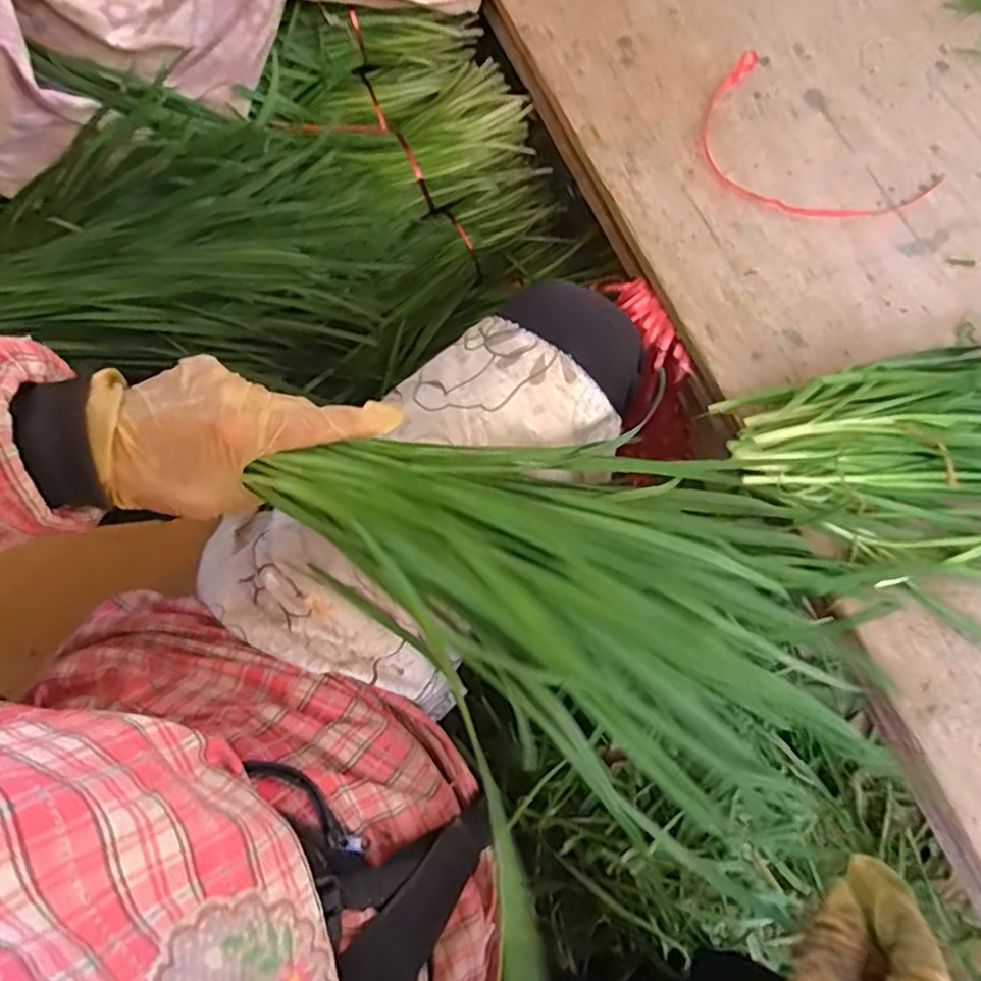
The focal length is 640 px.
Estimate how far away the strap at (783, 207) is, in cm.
50.3
